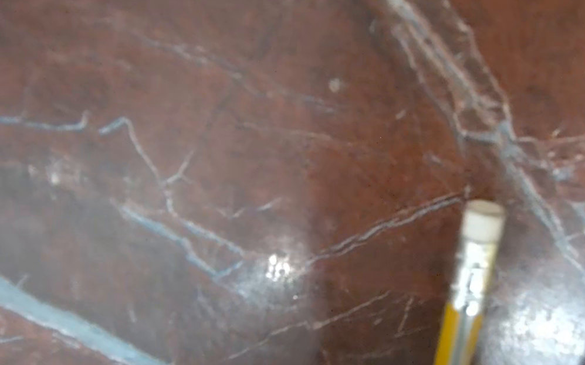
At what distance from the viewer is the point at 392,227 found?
7.5cm

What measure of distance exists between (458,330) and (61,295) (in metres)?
0.087

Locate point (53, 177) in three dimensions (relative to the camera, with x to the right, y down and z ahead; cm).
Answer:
(-4.4, 0.0, 9.1)

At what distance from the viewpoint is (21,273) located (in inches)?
4.00

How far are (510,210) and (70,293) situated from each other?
0.095 meters

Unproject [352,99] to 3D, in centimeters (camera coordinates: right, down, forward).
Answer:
(1.1, -1.3, 7.0)

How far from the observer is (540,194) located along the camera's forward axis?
0.211ft

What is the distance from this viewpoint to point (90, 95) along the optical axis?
0.273ft

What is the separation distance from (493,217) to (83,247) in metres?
0.084

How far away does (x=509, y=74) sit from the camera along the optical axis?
2.38 inches

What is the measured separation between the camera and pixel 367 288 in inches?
3.16

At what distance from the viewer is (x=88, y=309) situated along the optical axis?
100 mm

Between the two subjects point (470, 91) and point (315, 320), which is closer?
point (470, 91)

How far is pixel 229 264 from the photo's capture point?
8.7cm

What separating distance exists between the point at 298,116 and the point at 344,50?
0.014 metres

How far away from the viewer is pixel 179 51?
2.98 inches

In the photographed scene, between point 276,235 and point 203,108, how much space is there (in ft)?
0.085

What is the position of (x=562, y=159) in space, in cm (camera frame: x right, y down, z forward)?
(4.8, -0.4, 6.1)

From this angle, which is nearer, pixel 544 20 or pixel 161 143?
pixel 544 20

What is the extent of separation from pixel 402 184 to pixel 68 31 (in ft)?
0.204
